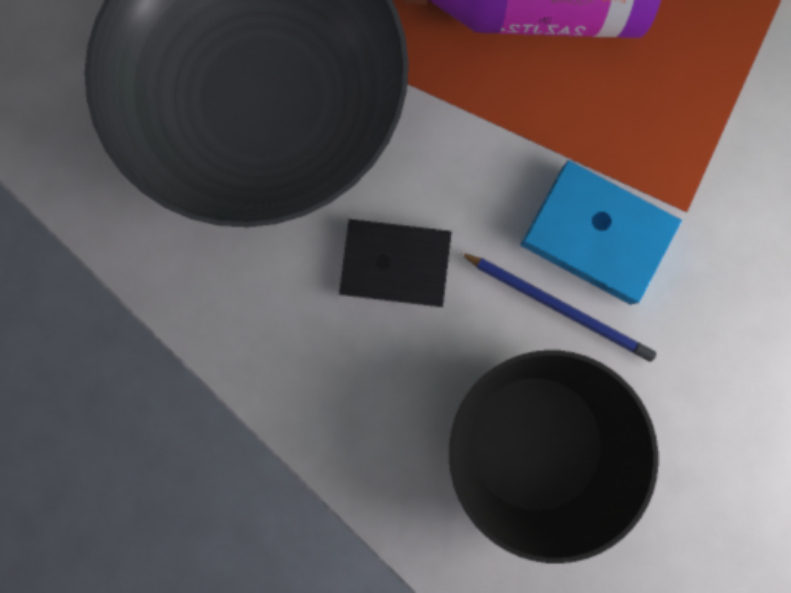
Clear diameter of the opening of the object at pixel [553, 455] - 4.1 inches
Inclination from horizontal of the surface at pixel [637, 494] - 80°
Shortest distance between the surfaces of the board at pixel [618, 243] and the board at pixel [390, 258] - 1.7 inches
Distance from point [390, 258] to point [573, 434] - 6.0 inches
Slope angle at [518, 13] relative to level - 68°
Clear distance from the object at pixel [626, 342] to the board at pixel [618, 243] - 0.7 inches
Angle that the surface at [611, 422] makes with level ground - 67°
